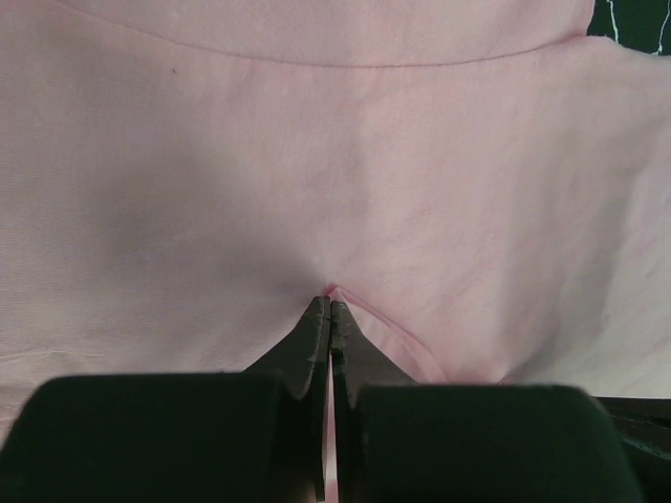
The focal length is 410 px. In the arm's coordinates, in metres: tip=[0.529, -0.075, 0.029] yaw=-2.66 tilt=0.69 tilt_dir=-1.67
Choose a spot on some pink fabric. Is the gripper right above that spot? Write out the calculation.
Pink fabric: at (451, 167)
Going straight down, the gripper lands at: (320, 297)
Gap right in the picture ~ 0.056 m
Gap up in the picture ~ 0.049 m
Picture right, in the arm's axes = (cos(yaw), sin(yaw)) = (cos(-2.66), sin(-2.66)) = (-0.886, -0.463)
Picture up, in the arm's axes = (-sin(yaw), cos(yaw)) = (0.463, -0.886)
Move = gap right * picture right + gap up * picture up = 0.056 * (-0.886, -0.463) + 0.049 * (0.463, -0.886) = (-0.027, -0.069) m
Target = tip + move = (0.529, -0.075) + (-0.027, -0.069) = (0.502, -0.144) m
Distance to move = sqrt((-0.027)**2 + (-0.069)**2) = 0.074 m
Lined up (within 0.02 m)? 0.074 >= 0.02, so no
